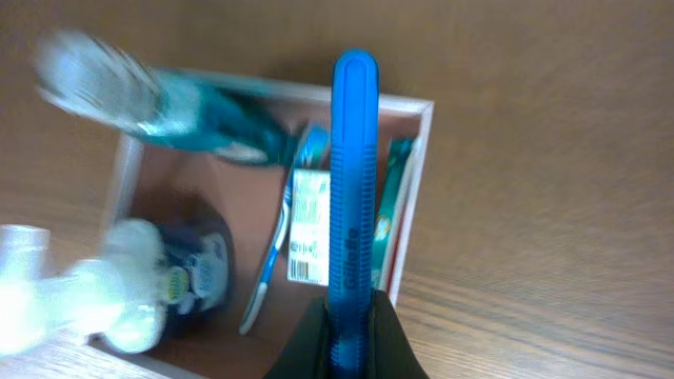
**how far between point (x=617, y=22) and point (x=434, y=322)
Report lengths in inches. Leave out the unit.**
10.6

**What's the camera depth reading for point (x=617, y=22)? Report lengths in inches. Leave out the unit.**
10.2

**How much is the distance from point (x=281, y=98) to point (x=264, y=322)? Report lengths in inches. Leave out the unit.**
7.4

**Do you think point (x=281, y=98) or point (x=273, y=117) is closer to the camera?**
point (x=281, y=98)

